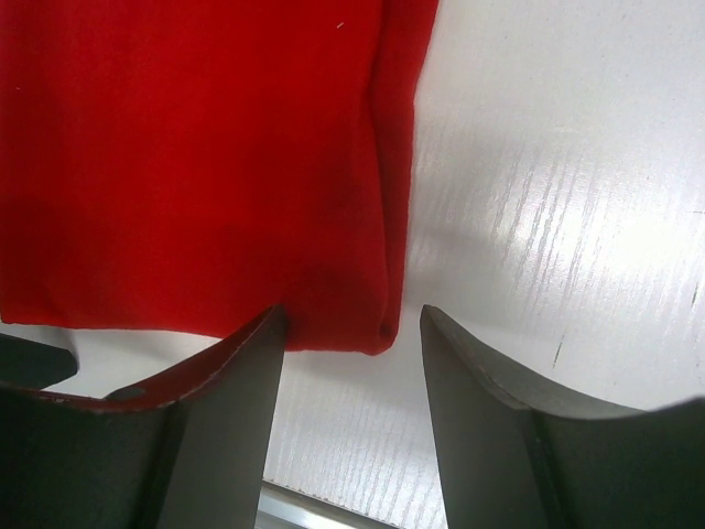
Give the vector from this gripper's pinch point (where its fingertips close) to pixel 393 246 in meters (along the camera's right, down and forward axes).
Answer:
(0.016, -0.024, 0.007)

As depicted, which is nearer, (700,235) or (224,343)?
(224,343)

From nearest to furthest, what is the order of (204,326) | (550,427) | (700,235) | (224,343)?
(550,427), (224,343), (700,235), (204,326)

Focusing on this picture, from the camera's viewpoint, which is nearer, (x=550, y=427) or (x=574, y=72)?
(x=550, y=427)

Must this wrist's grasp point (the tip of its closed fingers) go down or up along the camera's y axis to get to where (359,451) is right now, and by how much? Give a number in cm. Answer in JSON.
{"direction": "down", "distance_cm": 6.3}

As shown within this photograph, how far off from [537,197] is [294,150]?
9.0cm

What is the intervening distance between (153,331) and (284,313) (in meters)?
0.08

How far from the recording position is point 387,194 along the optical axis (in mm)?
156

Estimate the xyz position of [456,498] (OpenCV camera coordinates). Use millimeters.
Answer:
(24, 55, 99)

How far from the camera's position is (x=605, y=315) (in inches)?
5.83

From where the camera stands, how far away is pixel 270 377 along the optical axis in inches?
4.80

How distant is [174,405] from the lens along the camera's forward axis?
0.207ft

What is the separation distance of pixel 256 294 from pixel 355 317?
0.138 ft

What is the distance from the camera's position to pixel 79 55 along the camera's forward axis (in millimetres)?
171

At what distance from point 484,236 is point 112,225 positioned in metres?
0.15

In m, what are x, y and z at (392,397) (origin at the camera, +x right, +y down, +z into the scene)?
(0.016, 0.054, 0.173)

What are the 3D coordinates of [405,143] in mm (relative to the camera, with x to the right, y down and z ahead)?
(19, -43, 152)

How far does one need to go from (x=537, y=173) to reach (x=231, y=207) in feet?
0.38

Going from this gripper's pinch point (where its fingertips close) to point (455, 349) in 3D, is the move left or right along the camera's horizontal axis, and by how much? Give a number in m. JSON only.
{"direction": "right", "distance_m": 0.026}

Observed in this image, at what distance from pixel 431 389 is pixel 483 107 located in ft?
0.33

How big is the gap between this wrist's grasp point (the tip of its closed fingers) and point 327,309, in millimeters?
18

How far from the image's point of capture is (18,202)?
0.18 meters

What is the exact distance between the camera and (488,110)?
0.15 m

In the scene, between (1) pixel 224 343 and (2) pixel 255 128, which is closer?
(1) pixel 224 343

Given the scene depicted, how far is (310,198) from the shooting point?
16.1 cm

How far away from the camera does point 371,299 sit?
15.9cm

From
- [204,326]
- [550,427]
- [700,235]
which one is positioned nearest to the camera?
[550,427]
